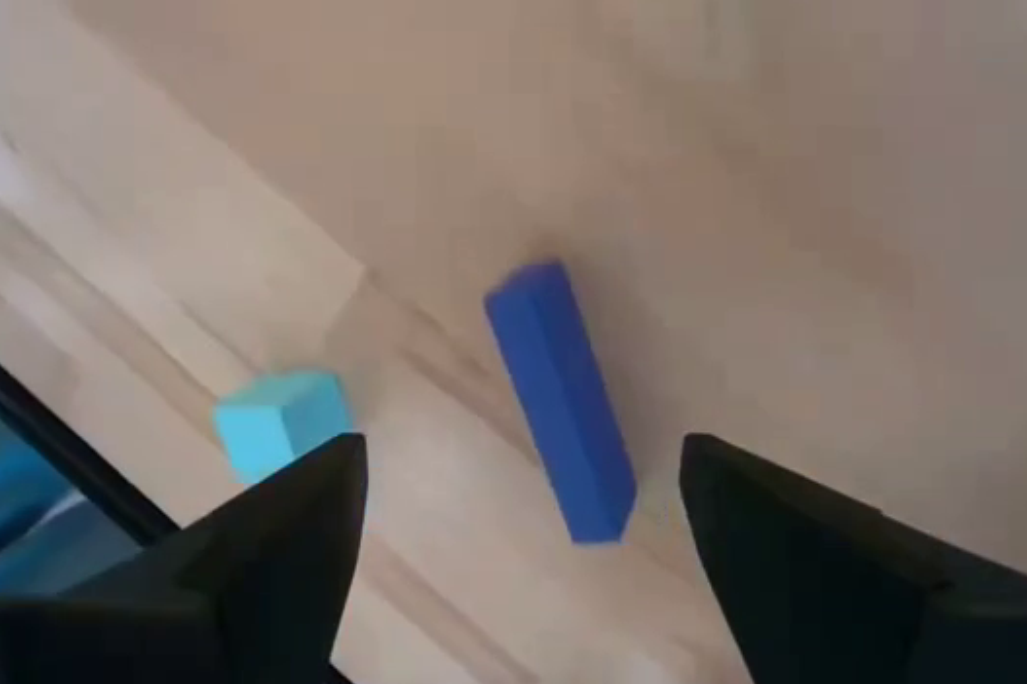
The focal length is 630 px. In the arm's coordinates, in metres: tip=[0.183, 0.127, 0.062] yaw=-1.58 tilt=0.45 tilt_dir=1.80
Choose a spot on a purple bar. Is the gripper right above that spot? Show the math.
Purple bar: pixel (560, 398)
Going straight down, the gripper lands at: (632, 306)
Error right in the image ≈ -0.010 m
Error up in the image ≈ -0.015 m
Image right, in the arm's axes = (cos(yaw), sin(yaw)) = (cos(-1.58), sin(-1.58)) = (-0.009, -1.000)
Image up, in the arm's axes = (-sin(yaw), cos(yaw)) = (1.000, -0.009)
Move = error right × image right + error up × image up = -0.010 × (-0.009, -1.000) + (-0.015) × (1.000, -0.009) = (-0.015, 0.010) m
Target = tip + move = (0.183, 0.127) + (-0.015, 0.010) = (0.168, 0.137) m
Length of the move = √((-0.015)² + 0.010²) = 0.018 m
Lined up (within 0.02 m)? 0.018 < 0.02, so yes
